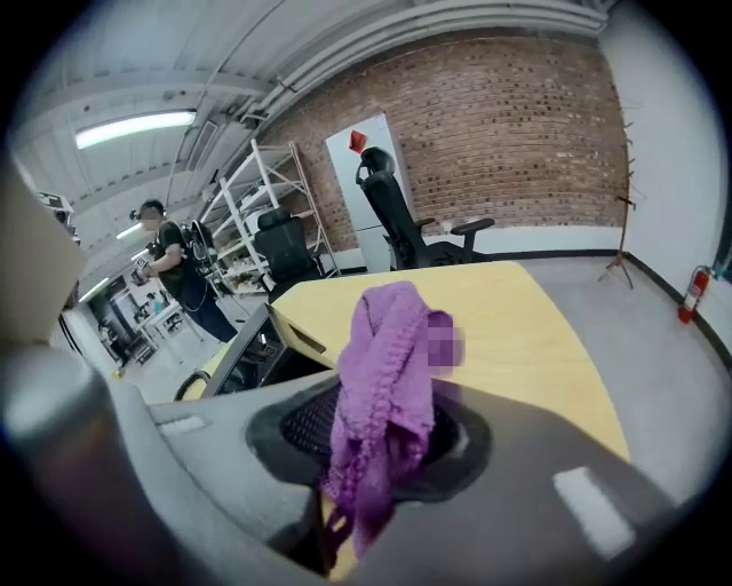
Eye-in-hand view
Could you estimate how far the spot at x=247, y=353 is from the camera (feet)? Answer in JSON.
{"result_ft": 0.4}
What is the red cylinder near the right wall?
A fire extinguisher
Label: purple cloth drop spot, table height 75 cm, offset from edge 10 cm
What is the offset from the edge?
The offset from the edge is 10 cm.
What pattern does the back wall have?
Exposed brickwork
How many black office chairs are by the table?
Two
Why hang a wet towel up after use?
Hanging it up lets air reach it so it dries faster and doesn't start to smell.
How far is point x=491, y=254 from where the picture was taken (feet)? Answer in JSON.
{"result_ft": 5.4}
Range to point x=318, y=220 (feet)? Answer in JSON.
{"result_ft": 7.1}
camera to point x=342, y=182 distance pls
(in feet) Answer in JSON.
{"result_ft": 4.2}
